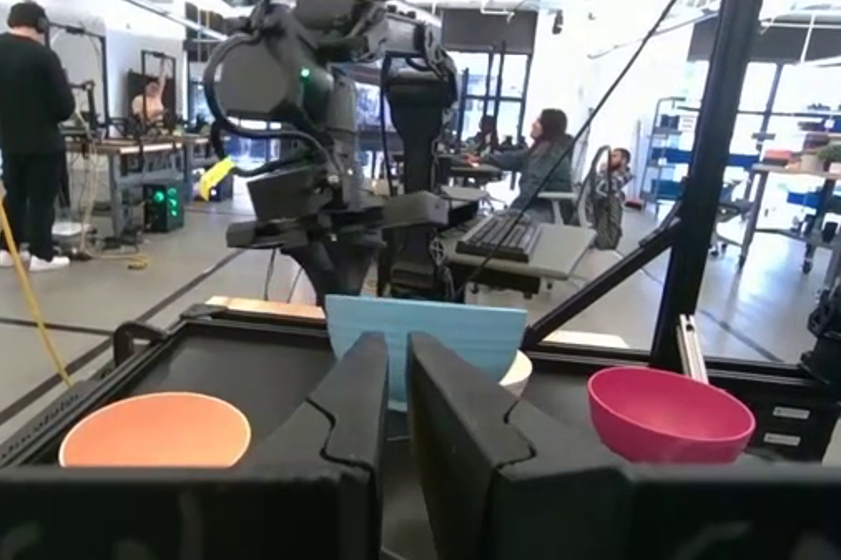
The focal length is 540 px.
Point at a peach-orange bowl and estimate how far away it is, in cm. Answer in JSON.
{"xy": [165, 429], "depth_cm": 49.2}
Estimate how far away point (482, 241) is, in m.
1.189
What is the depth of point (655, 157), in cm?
459.8
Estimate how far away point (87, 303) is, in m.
3.073
